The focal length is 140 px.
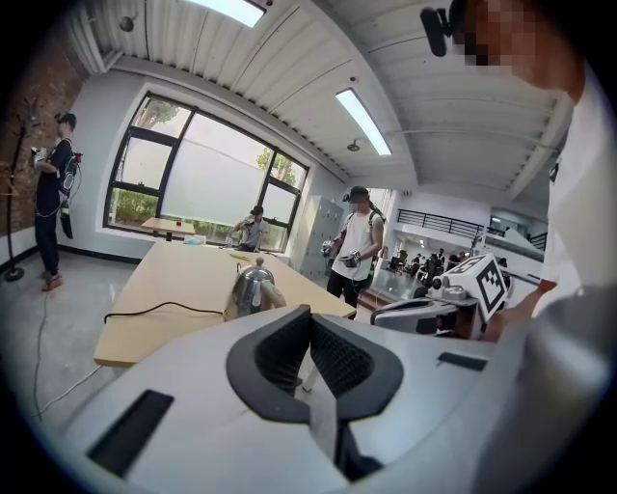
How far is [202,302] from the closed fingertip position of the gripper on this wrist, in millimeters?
542

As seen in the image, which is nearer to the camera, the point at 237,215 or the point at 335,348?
the point at 335,348

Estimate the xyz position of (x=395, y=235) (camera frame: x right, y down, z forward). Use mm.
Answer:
(4303, -416, 6591)

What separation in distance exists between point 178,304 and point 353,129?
2845mm

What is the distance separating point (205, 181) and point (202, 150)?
54.9 centimetres

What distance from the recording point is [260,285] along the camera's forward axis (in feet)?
1.22

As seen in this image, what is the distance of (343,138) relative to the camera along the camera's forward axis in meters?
2.27

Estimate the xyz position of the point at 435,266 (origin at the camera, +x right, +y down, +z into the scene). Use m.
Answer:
(3.119, 0.557, 2.912)

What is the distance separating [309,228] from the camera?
9.833 ft

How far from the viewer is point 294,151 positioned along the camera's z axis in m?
2.71

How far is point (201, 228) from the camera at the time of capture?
2.25 meters

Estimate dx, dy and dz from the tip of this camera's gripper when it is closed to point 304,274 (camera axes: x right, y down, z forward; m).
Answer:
(-0.114, 0.617, 3.065)

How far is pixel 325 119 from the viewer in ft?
6.19

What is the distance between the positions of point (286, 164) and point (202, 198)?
1.85 metres

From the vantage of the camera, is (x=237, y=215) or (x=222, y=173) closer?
(x=222, y=173)

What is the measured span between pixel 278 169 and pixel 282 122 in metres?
0.95

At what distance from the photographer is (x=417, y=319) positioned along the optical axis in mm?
134

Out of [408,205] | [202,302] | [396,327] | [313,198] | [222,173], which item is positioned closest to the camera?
[396,327]

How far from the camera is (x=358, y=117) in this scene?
1.30 m

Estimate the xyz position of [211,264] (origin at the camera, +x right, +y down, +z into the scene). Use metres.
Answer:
(-0.590, 0.125, 0.783)

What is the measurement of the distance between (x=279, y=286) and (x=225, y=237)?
2.32 metres

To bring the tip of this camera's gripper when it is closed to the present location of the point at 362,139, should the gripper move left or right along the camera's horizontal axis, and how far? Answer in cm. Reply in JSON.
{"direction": "right", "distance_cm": 91.4}

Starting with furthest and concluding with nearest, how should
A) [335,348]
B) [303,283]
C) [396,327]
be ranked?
[303,283], [396,327], [335,348]

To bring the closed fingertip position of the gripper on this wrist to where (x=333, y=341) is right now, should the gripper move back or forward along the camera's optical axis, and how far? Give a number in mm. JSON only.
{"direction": "back", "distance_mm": 36}

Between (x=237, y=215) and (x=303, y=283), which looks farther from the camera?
(x=237, y=215)

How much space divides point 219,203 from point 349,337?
9.448 feet

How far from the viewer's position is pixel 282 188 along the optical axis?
3.03 meters
